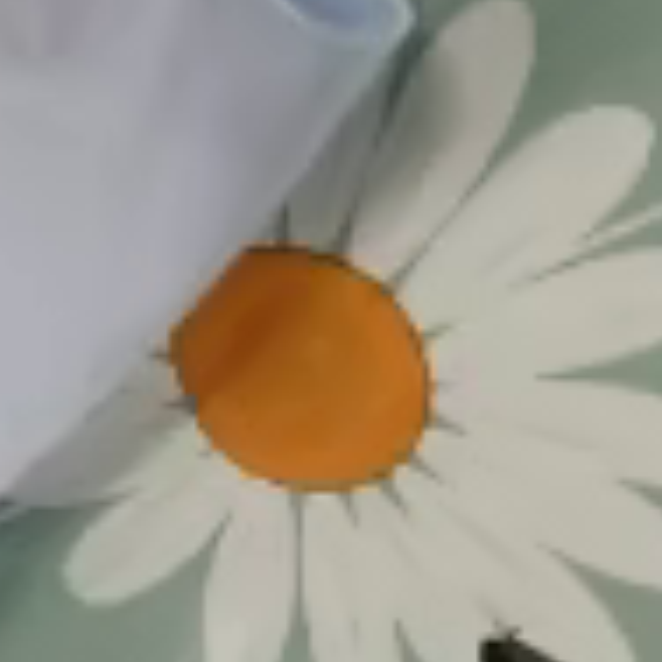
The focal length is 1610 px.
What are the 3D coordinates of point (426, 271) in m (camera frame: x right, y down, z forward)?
(0.012, -0.008, 0.215)

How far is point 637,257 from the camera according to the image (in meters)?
0.205

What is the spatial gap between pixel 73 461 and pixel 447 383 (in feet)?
0.204

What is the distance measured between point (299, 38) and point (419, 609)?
0.085 meters

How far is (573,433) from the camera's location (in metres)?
0.217

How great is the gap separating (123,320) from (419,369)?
44mm

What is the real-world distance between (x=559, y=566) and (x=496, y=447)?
0.020 meters

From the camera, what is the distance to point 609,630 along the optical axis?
0.744ft

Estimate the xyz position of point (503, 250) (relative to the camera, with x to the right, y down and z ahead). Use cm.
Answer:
(2.2, -1.0, 21.0)

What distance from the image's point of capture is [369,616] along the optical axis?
240mm

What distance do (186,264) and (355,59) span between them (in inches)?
1.54

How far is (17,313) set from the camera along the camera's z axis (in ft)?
0.780

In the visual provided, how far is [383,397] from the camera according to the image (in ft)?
0.735

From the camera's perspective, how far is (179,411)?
0.236 m

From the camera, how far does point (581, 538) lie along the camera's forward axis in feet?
0.730

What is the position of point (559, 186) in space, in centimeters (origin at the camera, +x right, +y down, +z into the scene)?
(2.8, -1.8, 20.5)

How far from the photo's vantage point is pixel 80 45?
0.715 ft

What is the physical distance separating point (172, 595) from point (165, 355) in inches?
1.63
